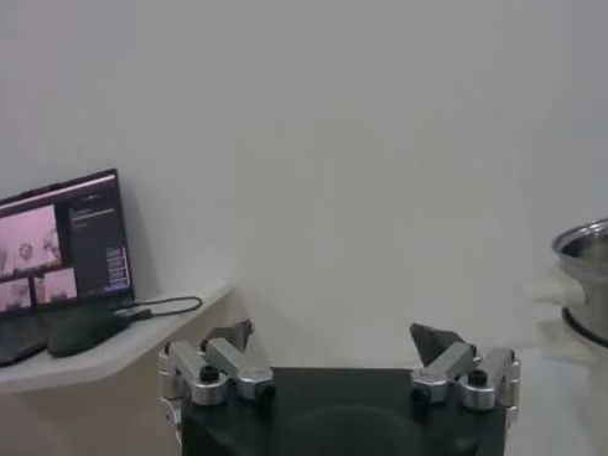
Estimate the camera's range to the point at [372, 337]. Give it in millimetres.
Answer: about 721 millimetres
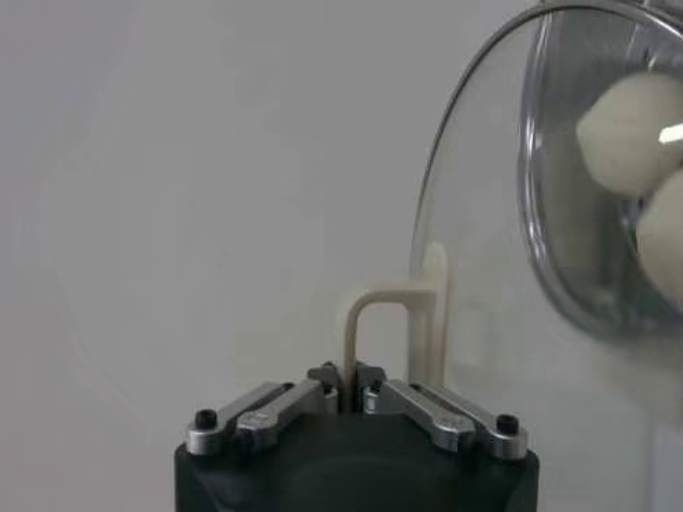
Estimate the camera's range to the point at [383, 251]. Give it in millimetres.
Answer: about 534 millimetres
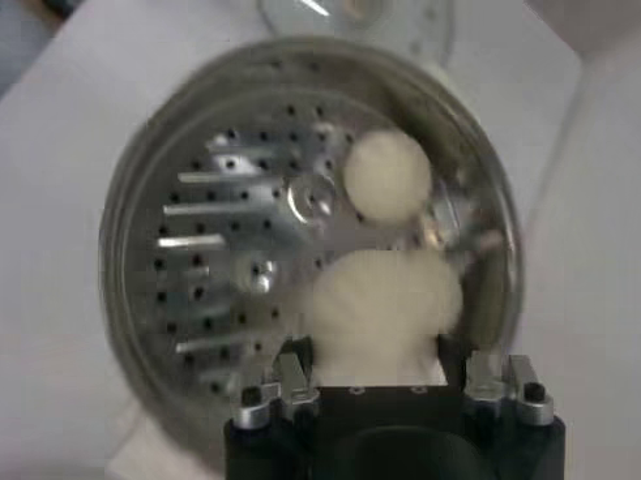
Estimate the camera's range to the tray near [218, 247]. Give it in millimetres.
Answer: about 324 millimetres
